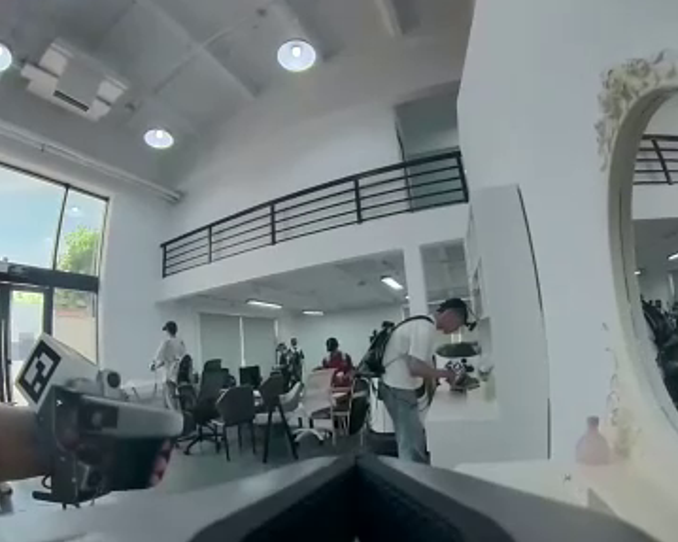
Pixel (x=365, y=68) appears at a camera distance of 4.301 m.
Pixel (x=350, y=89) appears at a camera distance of 4.378 m.
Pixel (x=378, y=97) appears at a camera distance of 4.174 m.
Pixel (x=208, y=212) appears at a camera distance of 5.208 m.
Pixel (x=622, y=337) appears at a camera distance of 0.409 m.
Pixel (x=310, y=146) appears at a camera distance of 4.552 m.
